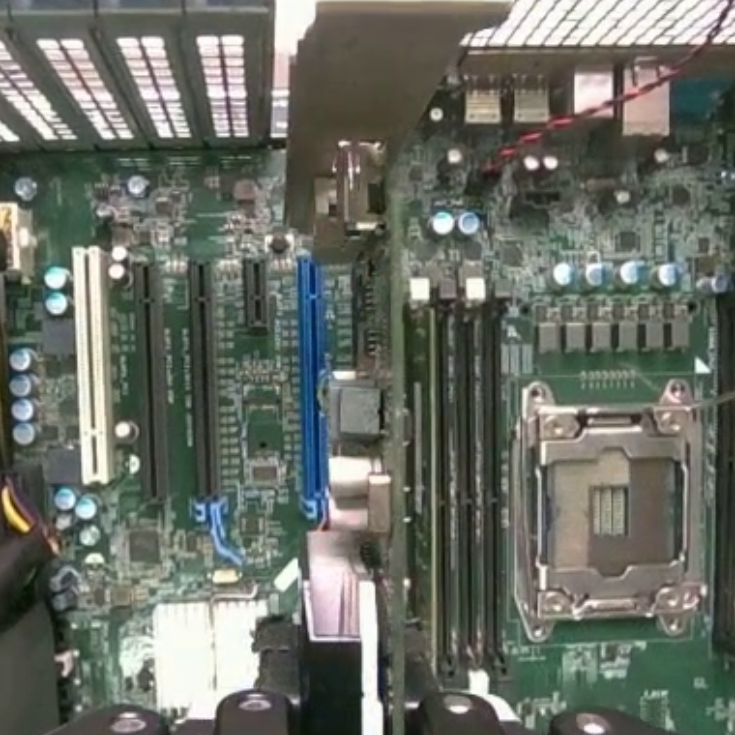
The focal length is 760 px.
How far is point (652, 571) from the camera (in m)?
0.298
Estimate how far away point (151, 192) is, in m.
0.286
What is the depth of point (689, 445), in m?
0.297
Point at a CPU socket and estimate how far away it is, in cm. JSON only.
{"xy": [604, 474], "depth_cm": 29.6}
